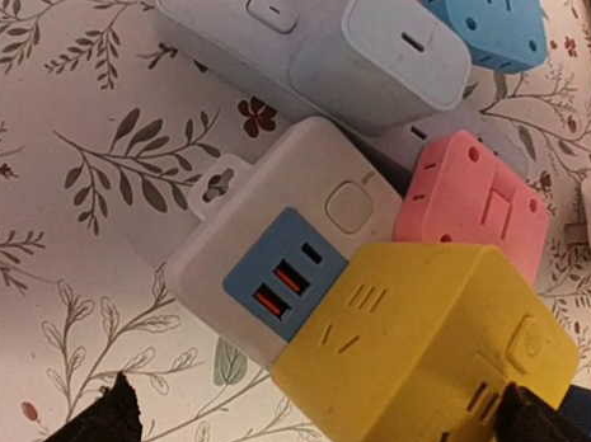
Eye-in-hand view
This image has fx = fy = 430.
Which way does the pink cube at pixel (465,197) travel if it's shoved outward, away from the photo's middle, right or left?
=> right
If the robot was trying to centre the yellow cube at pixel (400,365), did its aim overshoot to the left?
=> yes
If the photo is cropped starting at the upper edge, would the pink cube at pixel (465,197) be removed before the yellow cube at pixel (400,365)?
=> yes
